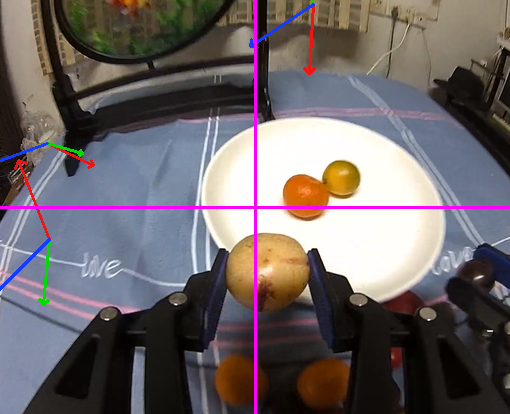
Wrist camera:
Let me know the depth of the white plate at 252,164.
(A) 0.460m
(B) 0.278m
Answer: B
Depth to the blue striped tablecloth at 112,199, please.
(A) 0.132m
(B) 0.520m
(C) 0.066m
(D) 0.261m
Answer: D
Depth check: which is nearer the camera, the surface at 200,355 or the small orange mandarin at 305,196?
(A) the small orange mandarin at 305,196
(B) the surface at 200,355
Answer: B
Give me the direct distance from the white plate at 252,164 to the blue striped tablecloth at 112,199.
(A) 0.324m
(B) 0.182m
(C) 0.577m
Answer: B
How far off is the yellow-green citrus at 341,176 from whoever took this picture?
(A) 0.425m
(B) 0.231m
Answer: B
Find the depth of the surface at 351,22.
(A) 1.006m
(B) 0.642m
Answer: B
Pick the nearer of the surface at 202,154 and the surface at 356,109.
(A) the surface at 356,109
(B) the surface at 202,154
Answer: B
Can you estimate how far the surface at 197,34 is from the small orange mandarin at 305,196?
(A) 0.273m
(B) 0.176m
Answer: A
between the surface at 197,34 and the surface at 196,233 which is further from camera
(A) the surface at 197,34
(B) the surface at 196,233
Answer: A
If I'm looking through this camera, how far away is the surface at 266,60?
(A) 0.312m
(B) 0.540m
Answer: A
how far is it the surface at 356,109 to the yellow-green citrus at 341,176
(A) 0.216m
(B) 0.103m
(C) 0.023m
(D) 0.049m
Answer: A
